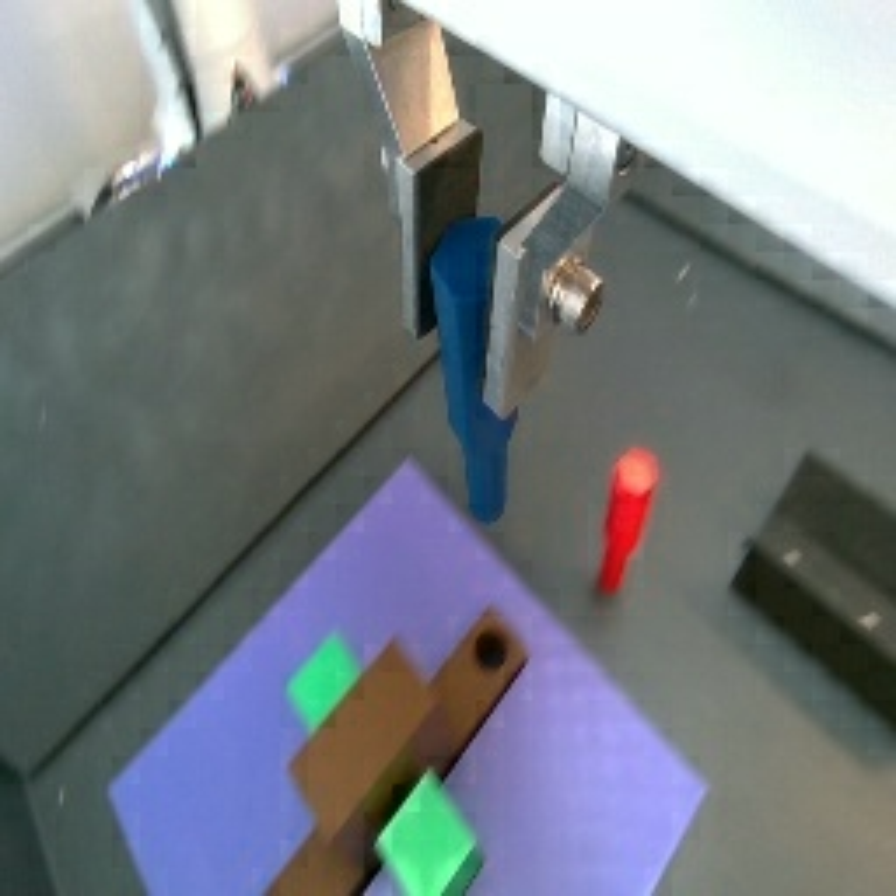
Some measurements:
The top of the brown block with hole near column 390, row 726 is 13.4 cm above the table.
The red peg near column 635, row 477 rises 10.1 cm from the table.
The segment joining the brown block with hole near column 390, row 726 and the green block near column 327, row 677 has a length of 5.1 cm.
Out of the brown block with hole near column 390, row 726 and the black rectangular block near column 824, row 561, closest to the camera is the brown block with hole.
